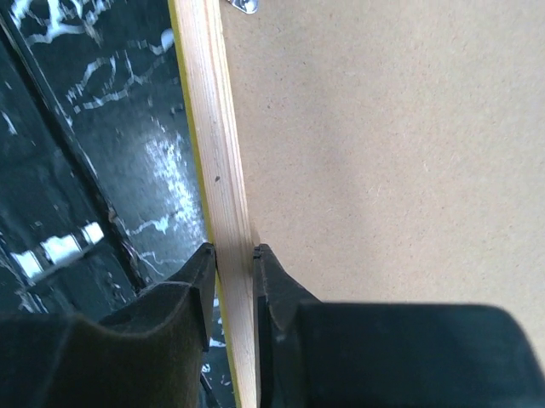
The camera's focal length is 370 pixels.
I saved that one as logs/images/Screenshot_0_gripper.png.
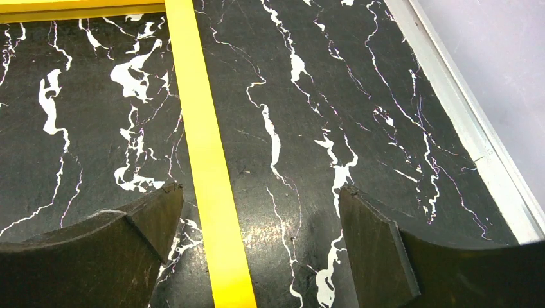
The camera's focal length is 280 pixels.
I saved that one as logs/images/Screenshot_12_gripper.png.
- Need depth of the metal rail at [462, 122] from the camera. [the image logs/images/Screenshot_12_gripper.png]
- 231 mm.
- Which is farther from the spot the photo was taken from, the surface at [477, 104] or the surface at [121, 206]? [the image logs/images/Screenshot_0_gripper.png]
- The surface at [121, 206].
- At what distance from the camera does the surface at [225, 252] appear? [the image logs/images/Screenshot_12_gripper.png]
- 158 mm.
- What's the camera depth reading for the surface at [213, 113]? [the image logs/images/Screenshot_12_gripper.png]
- 181 mm.
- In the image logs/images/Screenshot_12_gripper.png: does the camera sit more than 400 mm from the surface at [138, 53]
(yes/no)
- No.
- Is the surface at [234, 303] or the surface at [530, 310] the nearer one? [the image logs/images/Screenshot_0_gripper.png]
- The surface at [234, 303].
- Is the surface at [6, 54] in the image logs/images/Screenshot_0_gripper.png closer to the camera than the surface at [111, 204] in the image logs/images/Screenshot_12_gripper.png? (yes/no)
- No.
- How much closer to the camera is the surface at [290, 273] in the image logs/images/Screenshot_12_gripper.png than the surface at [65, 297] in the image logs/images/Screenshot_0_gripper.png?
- 70 mm.
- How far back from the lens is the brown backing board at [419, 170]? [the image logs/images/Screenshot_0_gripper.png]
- 186 mm.
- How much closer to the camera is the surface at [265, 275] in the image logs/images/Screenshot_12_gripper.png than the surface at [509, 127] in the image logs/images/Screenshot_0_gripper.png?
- 28 mm.
